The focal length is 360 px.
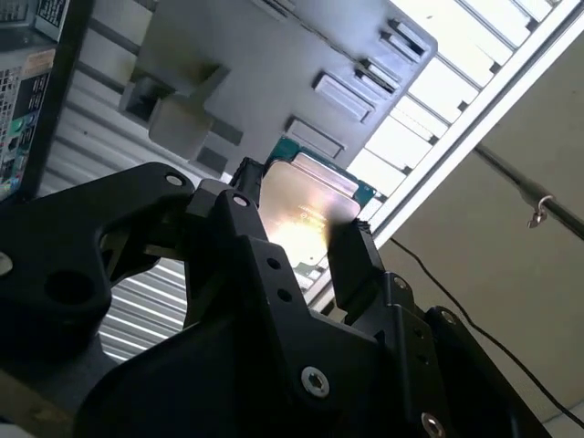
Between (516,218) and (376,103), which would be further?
(516,218)

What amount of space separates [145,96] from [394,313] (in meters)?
0.300

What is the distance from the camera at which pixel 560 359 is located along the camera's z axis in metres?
1.859

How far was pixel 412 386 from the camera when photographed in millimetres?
72

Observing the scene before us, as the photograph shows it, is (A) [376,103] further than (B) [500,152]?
No

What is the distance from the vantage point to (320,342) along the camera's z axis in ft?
0.233

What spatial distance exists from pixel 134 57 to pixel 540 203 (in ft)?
1.751

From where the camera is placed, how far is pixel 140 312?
488 mm

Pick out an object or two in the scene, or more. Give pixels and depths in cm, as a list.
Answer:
- tray (273, 72): 32.0 cm
- cpu (307, 210): 14.5 cm

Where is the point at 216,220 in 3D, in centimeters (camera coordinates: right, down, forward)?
(-2.1, 0.1, 10.3)

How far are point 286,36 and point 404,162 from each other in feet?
0.561

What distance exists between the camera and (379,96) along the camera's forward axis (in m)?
0.330

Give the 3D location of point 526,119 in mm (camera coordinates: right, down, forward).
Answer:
(773, -327, 1178)

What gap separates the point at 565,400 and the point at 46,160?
2.767 m

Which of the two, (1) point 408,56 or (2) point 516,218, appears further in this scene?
(2) point 516,218

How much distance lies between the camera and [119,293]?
18.45 inches

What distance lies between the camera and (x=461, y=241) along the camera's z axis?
4.670 feet

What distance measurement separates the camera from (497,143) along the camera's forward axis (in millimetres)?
1220
